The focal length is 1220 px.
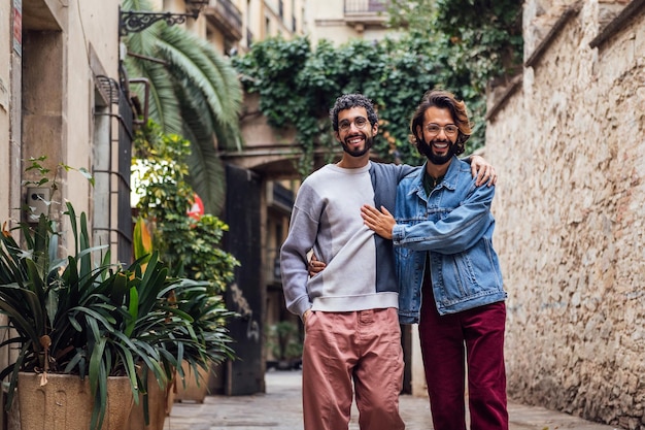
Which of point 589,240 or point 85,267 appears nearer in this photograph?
point 85,267

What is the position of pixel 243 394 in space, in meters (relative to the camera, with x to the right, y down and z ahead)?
(-1.23, 2.80, 19.06)

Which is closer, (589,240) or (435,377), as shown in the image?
(435,377)

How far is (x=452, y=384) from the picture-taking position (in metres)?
5.03

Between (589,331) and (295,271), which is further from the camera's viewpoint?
(589,331)

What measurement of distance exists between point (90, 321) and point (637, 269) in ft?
14.0

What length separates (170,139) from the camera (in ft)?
45.6

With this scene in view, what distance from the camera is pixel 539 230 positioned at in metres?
12.3

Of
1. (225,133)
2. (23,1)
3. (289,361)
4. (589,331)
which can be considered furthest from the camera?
(289,361)

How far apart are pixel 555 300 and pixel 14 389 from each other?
666 cm

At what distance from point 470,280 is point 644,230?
143 inches

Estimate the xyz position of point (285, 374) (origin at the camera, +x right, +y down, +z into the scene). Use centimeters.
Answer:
(-103, 449, 3431)

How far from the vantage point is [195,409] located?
13438mm

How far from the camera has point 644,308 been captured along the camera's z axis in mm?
8250

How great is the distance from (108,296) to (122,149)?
522cm

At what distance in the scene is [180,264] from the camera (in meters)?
7.82

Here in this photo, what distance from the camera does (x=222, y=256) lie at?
15.0 m

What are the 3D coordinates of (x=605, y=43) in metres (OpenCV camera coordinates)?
(2.24, -1.35, 9.64)

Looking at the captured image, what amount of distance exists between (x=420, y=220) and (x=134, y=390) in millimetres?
1629

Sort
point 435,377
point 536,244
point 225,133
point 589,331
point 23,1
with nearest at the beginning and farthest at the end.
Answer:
point 435,377, point 23,1, point 589,331, point 536,244, point 225,133

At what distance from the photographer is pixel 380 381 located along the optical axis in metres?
4.87

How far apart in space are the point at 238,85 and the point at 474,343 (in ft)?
49.8

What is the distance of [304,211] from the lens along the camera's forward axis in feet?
16.9
